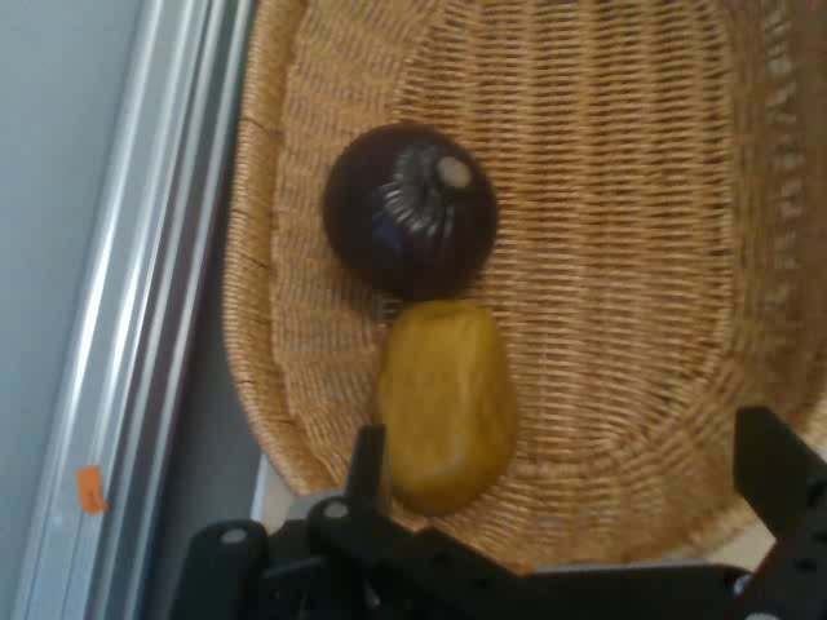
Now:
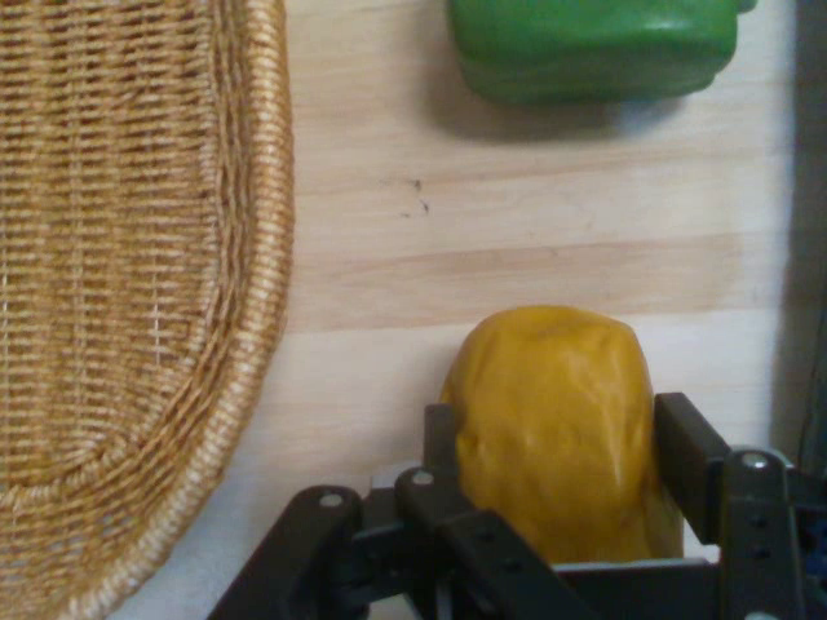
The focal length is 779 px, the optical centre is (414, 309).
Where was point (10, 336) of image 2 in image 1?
[549, 346]
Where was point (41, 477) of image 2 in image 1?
[571, 456]
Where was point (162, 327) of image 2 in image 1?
[680, 352]
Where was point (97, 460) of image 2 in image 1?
[620, 449]
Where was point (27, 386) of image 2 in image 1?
[562, 385]
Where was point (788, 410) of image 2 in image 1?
out of view
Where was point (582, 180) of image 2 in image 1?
out of view
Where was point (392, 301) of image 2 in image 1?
out of view
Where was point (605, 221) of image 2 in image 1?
out of view
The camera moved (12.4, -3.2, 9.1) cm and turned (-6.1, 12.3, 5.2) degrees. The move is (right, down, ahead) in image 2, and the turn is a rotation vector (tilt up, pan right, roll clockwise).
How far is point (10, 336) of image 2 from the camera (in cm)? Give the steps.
Match in image 1: (549, 346)
Lens distortion: small
Corrected for the turn = (549, 346) rotated by (6.1, -12.3, -5.2) degrees = (380, 258)
Shift in x = 380 - 10 = 370 px
Pixels from centre = 380 - 414 = -34 px
Depth = (focal length * move right - pixels from centre * move ahead) / shift = (779 * 12.4 - (-34) * 9.1) / 370 = (9659.6 - (-309.4)) / 370 = 9969 / 370 = 26.9 cm
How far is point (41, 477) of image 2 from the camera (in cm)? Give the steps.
Match in image 1: (571, 456)
Lens distortion: small
Corrected for the turn = (571, 456) rotated by (6.1, -12.3, -5.2) degrees = (409, 362)
Shift in x = 409 - 41 = 368 px
Pixels from centre = 409 - 414 = -5 px
Depth = (focal length * move right - pixels from centre * move ahead) / shift = (779 * 12.4 - (-5) * 9.1) / 368 = (9659.6 - (-45.5)) / 368 = 9705.1 / 368 = 26.4 cm
